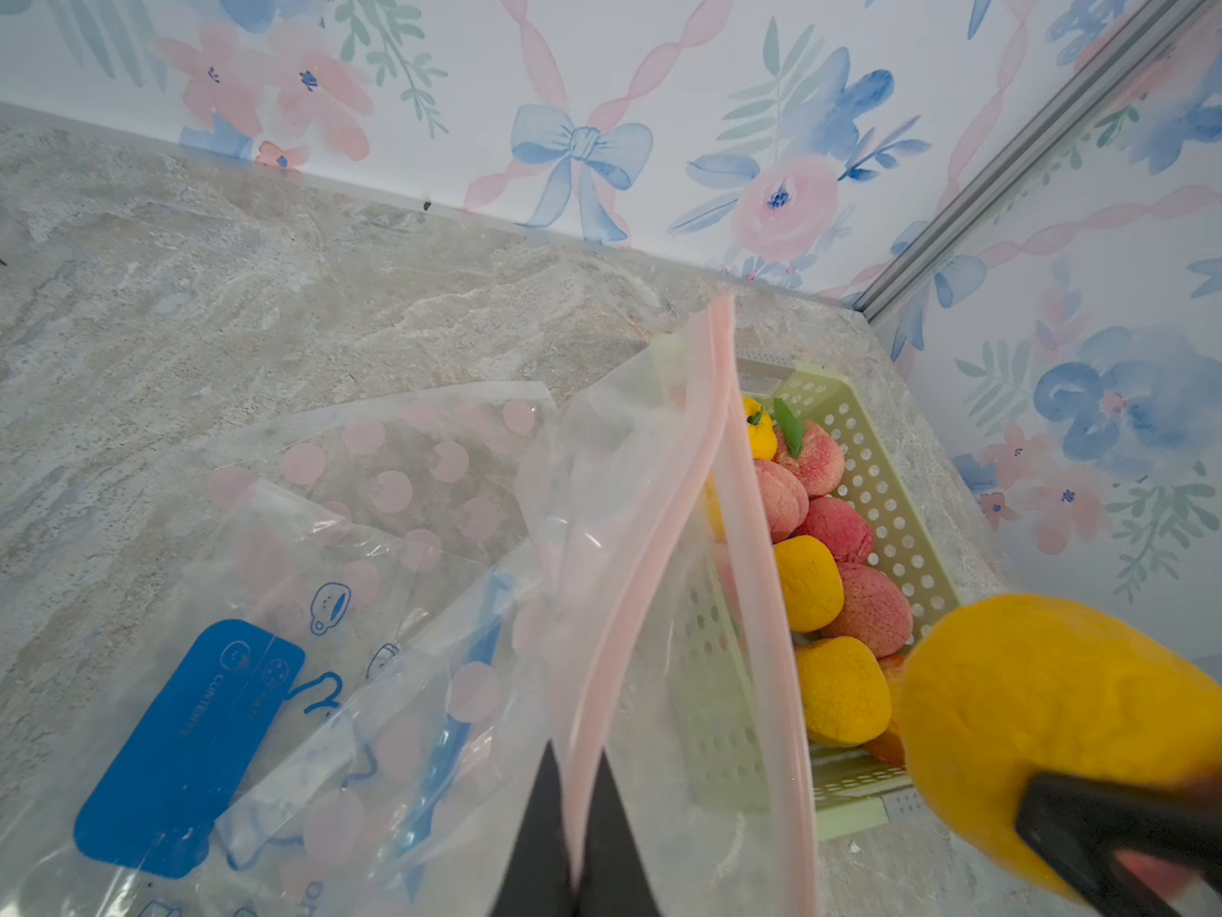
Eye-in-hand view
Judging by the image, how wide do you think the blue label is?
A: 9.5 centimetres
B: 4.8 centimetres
B
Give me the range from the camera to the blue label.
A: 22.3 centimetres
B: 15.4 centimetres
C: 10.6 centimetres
A
